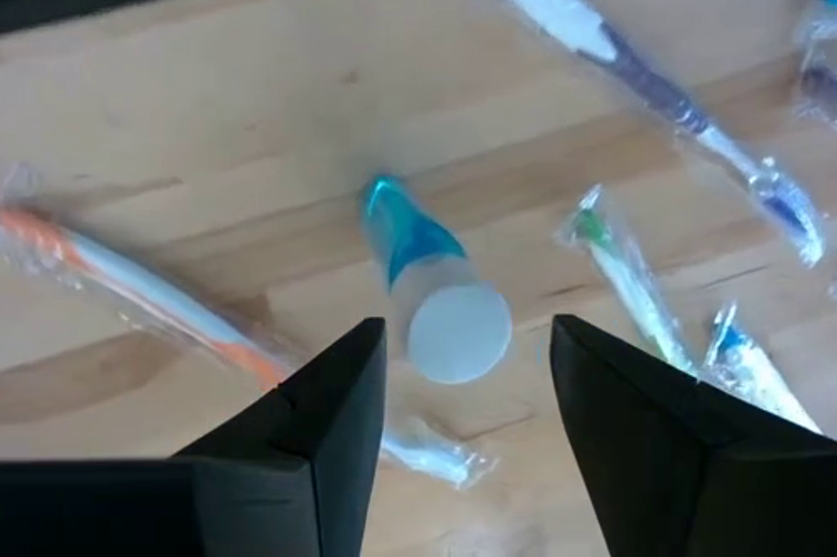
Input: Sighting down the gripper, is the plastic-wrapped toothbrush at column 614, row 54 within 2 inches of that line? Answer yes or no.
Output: no
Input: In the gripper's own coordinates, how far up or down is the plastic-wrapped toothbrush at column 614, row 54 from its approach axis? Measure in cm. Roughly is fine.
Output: up: 5 centimeters
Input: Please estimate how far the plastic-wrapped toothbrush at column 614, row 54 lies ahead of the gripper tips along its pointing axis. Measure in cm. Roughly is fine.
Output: roughly 10 centimeters
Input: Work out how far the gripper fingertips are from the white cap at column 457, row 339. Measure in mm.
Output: roughly 4 millimeters
